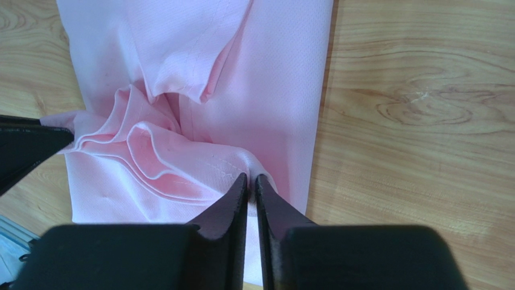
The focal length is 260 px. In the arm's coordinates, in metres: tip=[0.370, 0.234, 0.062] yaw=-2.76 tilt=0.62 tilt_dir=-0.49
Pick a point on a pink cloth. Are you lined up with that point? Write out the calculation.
Pink cloth: pixel (199, 70)
Going straight down, the gripper lands at: (276, 148)
Offset right in the picture ≈ -0.048 m
Offset up in the picture ≈ 0.052 m
Picture right, in the arm's axes = (cos(yaw), sin(yaw)) = (cos(-2.76), sin(-2.76)) = (-0.928, -0.372)
Picture up, in the arm's axes = (-sin(yaw), cos(yaw)) = (0.372, -0.928)
Move = offset right × picture right + offset up × picture up = -0.048 × (-0.928, -0.372) + 0.052 × (0.372, -0.928) = (0.064, -0.030) m
Goal = tip + move = (0.370, 0.234) + (0.064, -0.030) = (0.434, 0.204) m
Distance to move = √(0.064² + (-0.030)²) = 0.071 m
Lined up (within 0.02 m)? 0.071 ≥ 0.02, so no
